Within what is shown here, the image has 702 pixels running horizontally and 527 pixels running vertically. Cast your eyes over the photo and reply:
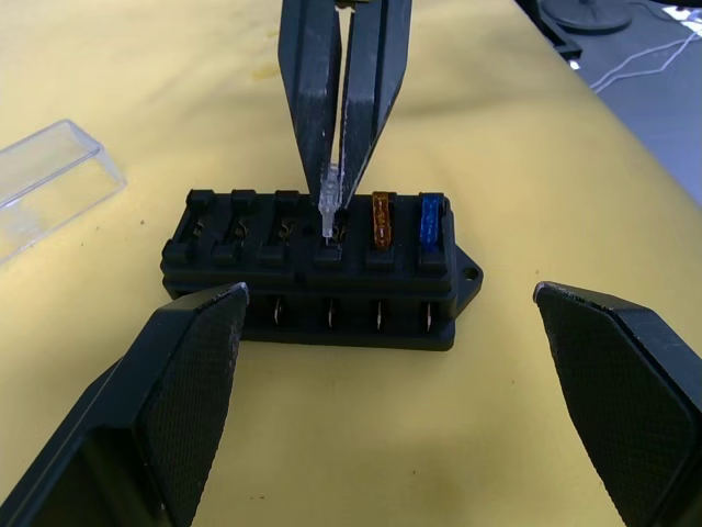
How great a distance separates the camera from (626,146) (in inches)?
7.64

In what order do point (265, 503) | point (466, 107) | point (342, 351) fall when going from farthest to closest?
1. point (466, 107)
2. point (342, 351)
3. point (265, 503)

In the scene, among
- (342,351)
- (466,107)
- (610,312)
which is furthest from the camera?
(466,107)

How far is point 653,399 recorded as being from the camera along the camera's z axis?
0.208 feet

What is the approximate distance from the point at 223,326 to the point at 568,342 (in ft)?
0.23

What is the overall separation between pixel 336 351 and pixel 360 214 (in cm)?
4.6

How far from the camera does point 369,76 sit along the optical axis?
0.12 meters

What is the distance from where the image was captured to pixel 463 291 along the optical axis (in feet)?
0.48

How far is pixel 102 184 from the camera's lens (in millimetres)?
190

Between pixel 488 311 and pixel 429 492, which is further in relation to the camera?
pixel 488 311

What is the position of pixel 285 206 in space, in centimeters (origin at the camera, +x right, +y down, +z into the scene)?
(-2.2, -2.0, 14.7)

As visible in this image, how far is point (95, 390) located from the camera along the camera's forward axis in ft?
0.20

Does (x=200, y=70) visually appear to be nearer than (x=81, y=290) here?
No

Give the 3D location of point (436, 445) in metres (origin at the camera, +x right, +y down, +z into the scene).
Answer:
(0.024, 0.051, 0.121)

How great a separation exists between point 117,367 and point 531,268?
138mm

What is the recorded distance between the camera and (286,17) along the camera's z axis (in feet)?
0.40

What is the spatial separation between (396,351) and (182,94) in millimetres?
183

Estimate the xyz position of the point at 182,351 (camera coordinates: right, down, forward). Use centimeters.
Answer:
(-2.7, 1.4, 6.8)

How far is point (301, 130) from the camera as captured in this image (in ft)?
0.41

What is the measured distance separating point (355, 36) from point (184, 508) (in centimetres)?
11.6

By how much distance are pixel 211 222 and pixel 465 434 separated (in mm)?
105

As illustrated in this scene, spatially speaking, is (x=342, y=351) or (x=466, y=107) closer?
(x=342, y=351)

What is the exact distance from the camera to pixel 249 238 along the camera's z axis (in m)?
0.14
